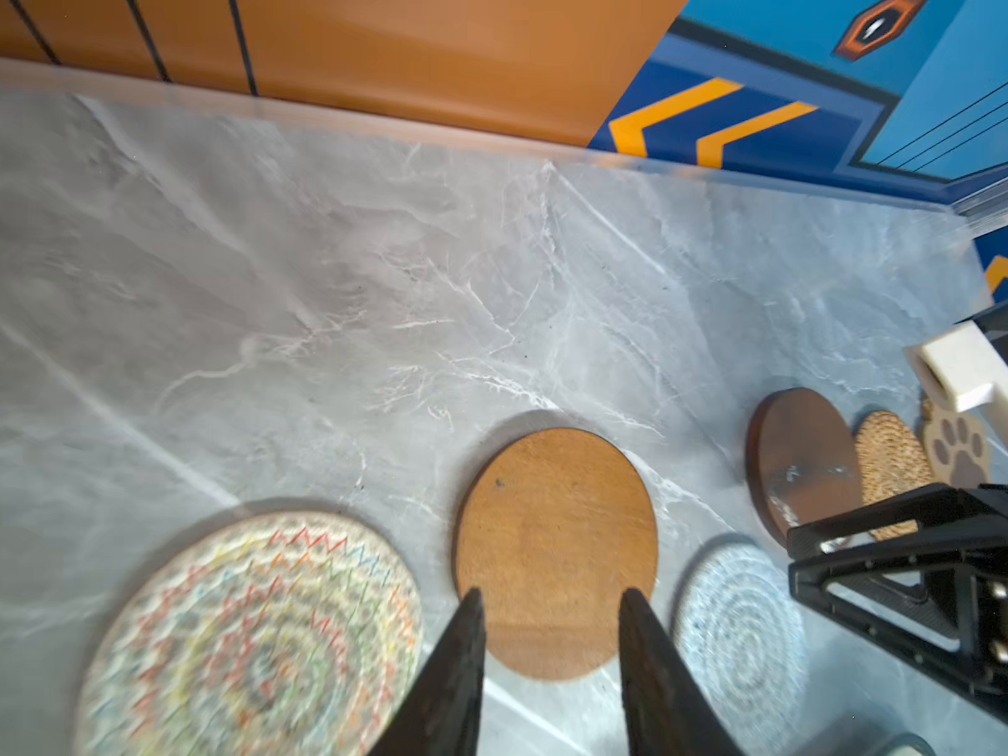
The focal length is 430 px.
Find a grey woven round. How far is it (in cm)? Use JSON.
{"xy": [740, 639], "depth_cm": 25.4}
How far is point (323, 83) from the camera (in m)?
0.22
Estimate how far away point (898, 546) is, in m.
0.17
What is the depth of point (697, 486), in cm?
26.2
